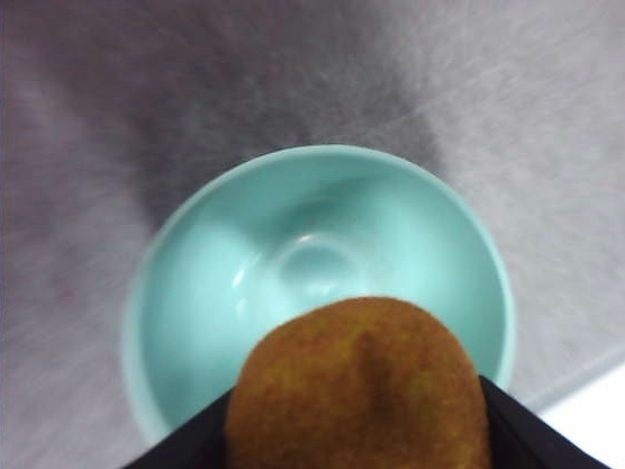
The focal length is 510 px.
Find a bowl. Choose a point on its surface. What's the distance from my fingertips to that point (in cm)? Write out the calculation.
Where the fingertips would meet: at (368, 393), depth ≈ 12.3 cm
Bowl: at (307, 227), depth ≈ 19.9 cm
Ahead = object depth - fingertip depth = 19.9 - 12.3 = 7.6 cm
Right of the fingertips ≈ -2.3 cm
Down from the fingertips ≈ -4.6 cm
Straight-line distance = sqrt(ahead^2 + right^2 + down^2) = sqrt(7.6^2 + (-2.3)^2 + (-4.6)^2) = 9.2 cm
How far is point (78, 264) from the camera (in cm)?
19.8
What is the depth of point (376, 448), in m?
0.09
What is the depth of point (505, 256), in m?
0.23
